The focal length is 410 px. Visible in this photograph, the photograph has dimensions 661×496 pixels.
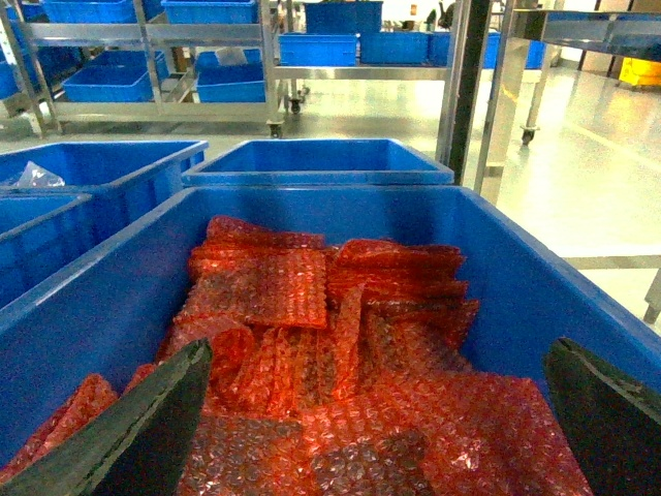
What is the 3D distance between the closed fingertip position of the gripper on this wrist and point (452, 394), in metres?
0.179

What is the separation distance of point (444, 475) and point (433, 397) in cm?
4.9

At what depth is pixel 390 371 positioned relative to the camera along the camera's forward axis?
1.050 feet

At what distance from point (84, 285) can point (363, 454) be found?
0.207m

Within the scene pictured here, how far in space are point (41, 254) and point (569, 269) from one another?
461 millimetres

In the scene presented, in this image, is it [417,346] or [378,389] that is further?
[417,346]

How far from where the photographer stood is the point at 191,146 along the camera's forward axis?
0.847 metres

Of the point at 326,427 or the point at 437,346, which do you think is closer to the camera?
the point at 326,427

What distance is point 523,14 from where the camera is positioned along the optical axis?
2.207 ft

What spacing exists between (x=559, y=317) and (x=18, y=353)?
0.316 metres

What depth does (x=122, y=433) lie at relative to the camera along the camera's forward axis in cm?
6.8

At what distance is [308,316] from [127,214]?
35.3 cm

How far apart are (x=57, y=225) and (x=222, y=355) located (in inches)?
9.92

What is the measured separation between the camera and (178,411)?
3.23 inches

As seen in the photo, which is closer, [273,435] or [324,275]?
[273,435]

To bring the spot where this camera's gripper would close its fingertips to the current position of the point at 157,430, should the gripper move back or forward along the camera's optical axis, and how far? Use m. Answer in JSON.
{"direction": "back", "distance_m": 0.026}

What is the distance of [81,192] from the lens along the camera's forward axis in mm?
494

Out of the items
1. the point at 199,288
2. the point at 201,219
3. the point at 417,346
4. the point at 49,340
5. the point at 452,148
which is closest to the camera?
the point at 49,340

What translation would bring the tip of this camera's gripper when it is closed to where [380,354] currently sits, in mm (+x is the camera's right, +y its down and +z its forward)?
(28, 60, 251)

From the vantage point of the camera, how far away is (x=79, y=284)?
0.268m

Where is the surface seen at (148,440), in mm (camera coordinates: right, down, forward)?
(-33, 32, 72)

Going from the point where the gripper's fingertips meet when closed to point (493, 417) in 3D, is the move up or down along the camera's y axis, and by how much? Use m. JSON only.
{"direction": "down", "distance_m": 0.069}

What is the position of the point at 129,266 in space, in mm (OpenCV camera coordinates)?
(-166, 7, 331)

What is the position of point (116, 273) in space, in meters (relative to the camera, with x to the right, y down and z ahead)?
(-0.166, 0.012, 0.312)

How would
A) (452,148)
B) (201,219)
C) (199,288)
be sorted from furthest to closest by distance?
(452,148) → (201,219) → (199,288)

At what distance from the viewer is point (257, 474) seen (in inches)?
8.50

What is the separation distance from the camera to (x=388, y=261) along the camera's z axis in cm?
43.4
